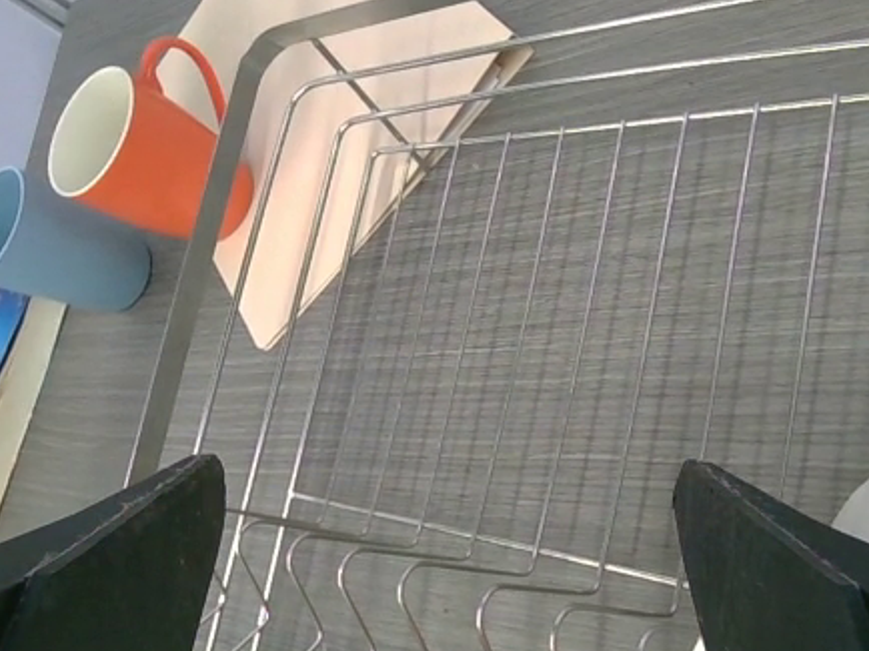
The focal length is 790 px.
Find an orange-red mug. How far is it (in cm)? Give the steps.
Pixel: (129, 153)
Edge pixels: (113, 214), (163, 39)
Size in the image = √((163 − 113)² + (214 − 39)²) = 182 px
Physical size ≈ 11.0 cm
Depth = focal length × physical size ÷ size in the image = 790 × 11.0 ÷ 182 = 47.7 cm
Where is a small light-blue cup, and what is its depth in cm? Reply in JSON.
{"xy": [31, 243], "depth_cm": 48.7}
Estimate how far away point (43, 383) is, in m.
0.616
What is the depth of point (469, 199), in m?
0.420
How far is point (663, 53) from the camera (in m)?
0.376
